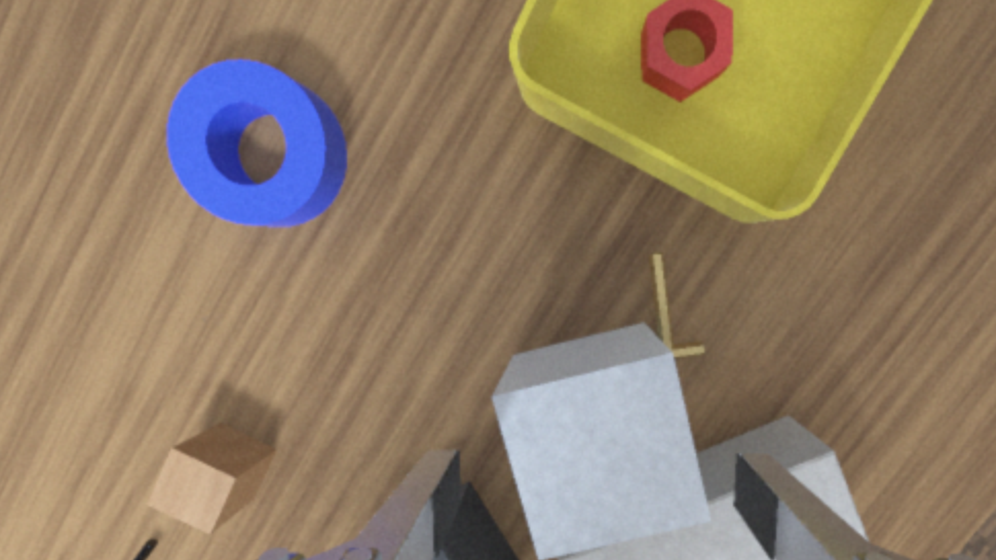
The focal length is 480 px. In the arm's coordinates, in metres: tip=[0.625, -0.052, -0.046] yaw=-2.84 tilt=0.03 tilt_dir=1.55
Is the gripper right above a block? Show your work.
Block: at (600, 442)
Spot straight below the gripper: (594, 449)
Error right in the picture ~ 0.003 m
Error up in the picture ~ 0.002 m
Picture right, in the arm's axes = (cos(yaw), sin(yaw)) = (cos(-2.84), sin(-2.84)) = (-0.955, -0.297)
Picture up, in the arm's axes = (-sin(yaw), cos(yaw)) = (0.297, -0.955)
Move = error right * picture right + error up * picture up = 0.003 * (-0.955, -0.297) + 0.002 * (0.297, -0.955) = (-0.002, -0.003) m
Target = tip + move = (0.625, -0.052) + (-0.002, -0.003) = (0.623, -0.055) m
Distance to move = sqrt((-0.002)**2 + (-0.003)**2) = 0.004 m
Lined up (within 0.02 m)? 0.004 < 0.02, so yes
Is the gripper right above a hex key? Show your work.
Hex key: at (664, 310)
Spot straight below the gripper: (594, 449)
Error right in the picture ~ 0.033 m
Error up in the picture ~ 0.040 m
Picture right, in the arm's axes = (cos(yaw), sin(yaw)) = (cos(-2.84), sin(-2.84)) = (-0.955, -0.297)
Picture up, in the arm's axes = (-sin(yaw), cos(yaw)) = (0.297, -0.955)
Move = error right * picture right + error up * picture up = 0.033 * (-0.955, -0.297) + 0.040 * (0.297, -0.955) = (-0.020, -0.048) m
Target = tip + move = (0.625, -0.052) + (-0.020, -0.048) = (0.605, -0.100) m
Distance to move = sqrt((-0.020)**2 + (-0.048)**2) = 0.052 m
Lined up (within 0.02 m)? 0.052 >= 0.02, so no
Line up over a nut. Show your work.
Nut: at (695, 21)
Spot straight below the gripper: (594, 449)
Error right in the picture ~ 0.040 m
Error up in the picture ~ 0.155 m
Picture right, in the arm's axes = (cos(yaw), sin(yaw)) = (cos(-2.84), sin(-2.84)) = (-0.955, -0.297)
Picture up, in the arm's axes = (-sin(yaw), cos(yaw)) = (0.297, -0.955)
Move = error right * picture right + error up * picture up = 0.040 * (-0.955, -0.297) + 0.155 * (0.297, -0.955) = (0.008, -0.160) m
Target = tip + move = (0.625, -0.052) + (0.008, -0.160) = (0.633, -0.212) m
Distance to move = sqrt(0.008**2 + (-0.160)**2) = 0.160 m
Lined up before moving (within 0.02 m)? 0.160 >= 0.02, so no
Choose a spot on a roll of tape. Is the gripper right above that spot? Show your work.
Roll of tape: at (218, 134)
Spot straight below the gripper: (594, 449)
Error right in the picture ~ -0.152 m
Error up in the picture ~ 0.112 m
Picture right, in the arm's axes = (cos(yaw), sin(yaw)) = (cos(-2.84), sin(-2.84)) = (-0.955, -0.297)
Picture up, in the arm's axes = (-sin(yaw), cos(yaw)) = (0.297, -0.955)
Move = error right * picture right + error up * picture up = -0.152 * (-0.955, -0.297) + 0.112 * (0.297, -0.955) = (0.178, -0.062) m
Target = tip + move = (0.625, -0.052) + (0.178, -0.062) = (0.803, -0.114) m
Distance to move = sqrt(0.178**2 + (-0.062)**2) = 0.188 m
Lined up (within 0.02 m)? 0.188 >= 0.02, so no
